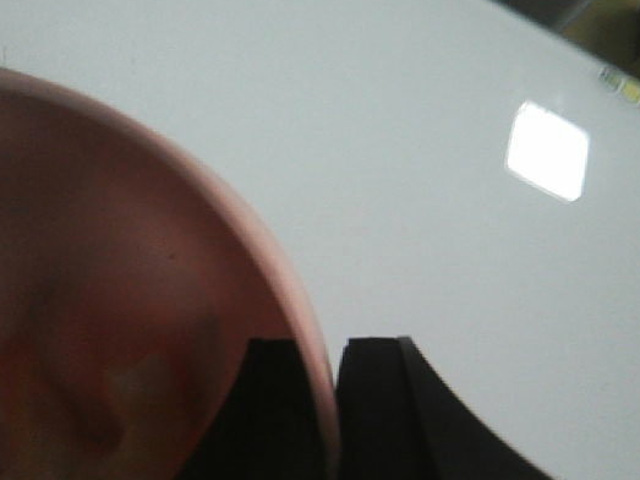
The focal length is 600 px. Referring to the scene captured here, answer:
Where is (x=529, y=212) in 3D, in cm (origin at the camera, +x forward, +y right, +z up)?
(54.9, 19.0, 2.5)

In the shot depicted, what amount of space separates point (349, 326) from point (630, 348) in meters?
0.264

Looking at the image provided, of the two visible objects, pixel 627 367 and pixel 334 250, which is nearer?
pixel 334 250

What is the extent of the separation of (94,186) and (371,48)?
45.5 cm

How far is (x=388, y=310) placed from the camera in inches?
18.01

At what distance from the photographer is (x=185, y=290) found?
153 millimetres

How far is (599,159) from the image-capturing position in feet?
2.005

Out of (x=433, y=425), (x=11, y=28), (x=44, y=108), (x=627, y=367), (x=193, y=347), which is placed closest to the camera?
(x=433, y=425)

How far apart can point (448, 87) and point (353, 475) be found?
0.537 metres

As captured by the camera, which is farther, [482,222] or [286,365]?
[482,222]

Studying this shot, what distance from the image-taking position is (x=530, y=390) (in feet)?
1.559

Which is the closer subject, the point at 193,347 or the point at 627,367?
the point at 193,347

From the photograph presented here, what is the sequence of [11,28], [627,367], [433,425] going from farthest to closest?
[627,367], [11,28], [433,425]

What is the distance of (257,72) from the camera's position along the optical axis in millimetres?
499

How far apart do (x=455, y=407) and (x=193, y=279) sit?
0.265ft

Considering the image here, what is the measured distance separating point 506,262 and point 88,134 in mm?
439

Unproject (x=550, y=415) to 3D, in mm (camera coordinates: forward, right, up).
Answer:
(472, 177, -135)

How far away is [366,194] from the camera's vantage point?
492 millimetres

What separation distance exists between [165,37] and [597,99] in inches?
17.84

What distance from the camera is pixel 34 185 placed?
14.5cm

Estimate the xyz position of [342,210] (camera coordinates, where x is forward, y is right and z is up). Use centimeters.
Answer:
(47.7, 1.8, 2.4)

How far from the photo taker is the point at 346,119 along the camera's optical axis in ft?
1.689

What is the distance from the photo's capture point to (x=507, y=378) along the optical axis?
47.2cm
